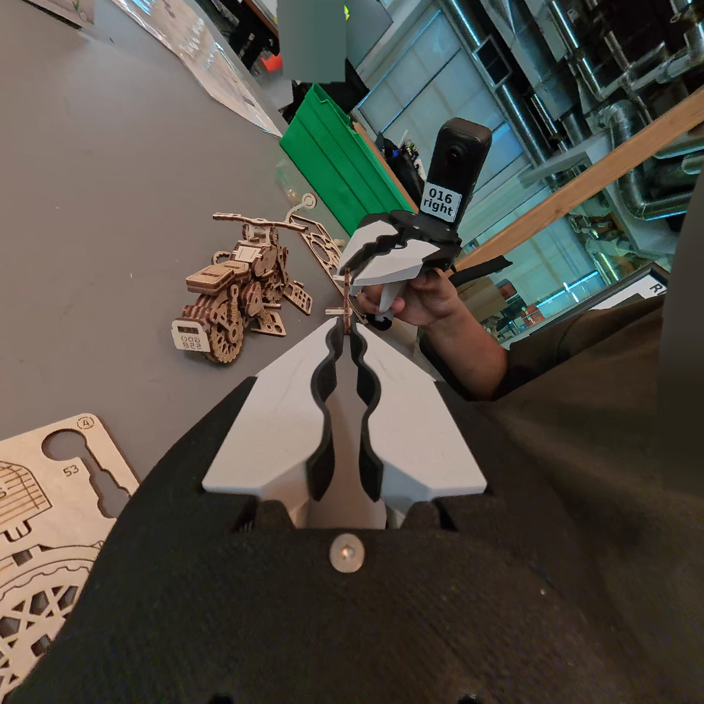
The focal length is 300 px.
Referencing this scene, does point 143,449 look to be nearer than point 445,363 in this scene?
Yes

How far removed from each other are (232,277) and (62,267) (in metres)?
0.071

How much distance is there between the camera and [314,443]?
7.4 cm

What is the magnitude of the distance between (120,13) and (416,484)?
1.697ft

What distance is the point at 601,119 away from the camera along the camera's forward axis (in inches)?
120.89

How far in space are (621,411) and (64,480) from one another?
340 mm

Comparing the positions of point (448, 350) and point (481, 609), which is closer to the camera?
point (481, 609)

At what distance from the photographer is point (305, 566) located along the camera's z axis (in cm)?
4.9

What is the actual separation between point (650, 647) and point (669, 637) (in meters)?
0.010

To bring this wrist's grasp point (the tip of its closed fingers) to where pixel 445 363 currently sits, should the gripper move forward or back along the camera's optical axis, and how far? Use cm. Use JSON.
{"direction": "forward", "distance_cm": 26.8}

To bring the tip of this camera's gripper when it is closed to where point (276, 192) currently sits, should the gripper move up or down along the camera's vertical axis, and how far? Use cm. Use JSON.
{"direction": "up", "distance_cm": 18.9}

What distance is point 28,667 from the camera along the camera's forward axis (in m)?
0.074

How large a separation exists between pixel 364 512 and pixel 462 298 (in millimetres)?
4686

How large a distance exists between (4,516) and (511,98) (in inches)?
262.31

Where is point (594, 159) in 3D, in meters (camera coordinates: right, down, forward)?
(2.706, -2.146, 3.290)

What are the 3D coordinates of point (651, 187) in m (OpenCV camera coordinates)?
(3.088, -1.696, 3.046)

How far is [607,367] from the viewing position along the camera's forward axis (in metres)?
0.279

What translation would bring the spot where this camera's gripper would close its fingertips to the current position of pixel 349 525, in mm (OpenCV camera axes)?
(-1, 121, 29)

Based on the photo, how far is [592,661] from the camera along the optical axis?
0.130 ft

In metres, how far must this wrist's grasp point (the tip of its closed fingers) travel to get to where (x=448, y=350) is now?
0.265

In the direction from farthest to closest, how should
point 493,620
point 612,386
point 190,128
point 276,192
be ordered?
point 276,192, point 190,128, point 612,386, point 493,620

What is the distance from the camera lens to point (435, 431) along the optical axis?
78mm

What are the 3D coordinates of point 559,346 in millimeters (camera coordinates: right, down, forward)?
(253, -6, 359)

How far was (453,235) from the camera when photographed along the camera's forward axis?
28.7cm

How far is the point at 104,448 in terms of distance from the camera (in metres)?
0.109

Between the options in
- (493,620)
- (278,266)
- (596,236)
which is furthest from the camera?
(596,236)

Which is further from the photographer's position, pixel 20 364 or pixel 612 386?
pixel 612 386
